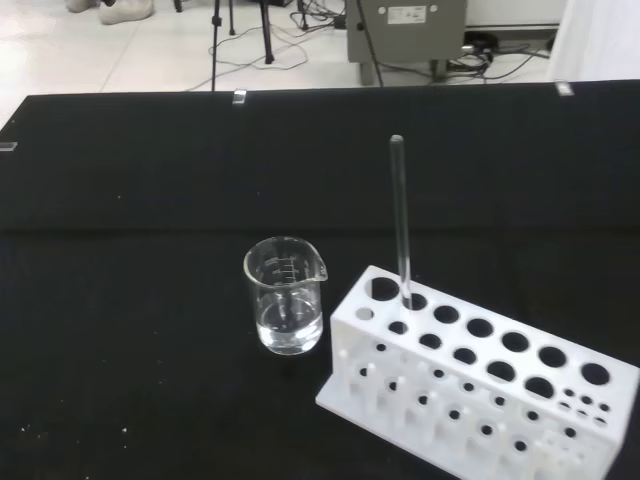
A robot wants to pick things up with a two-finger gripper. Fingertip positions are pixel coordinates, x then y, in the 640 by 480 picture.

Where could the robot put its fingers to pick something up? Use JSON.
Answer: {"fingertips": [[237, 290], [334, 278]]}

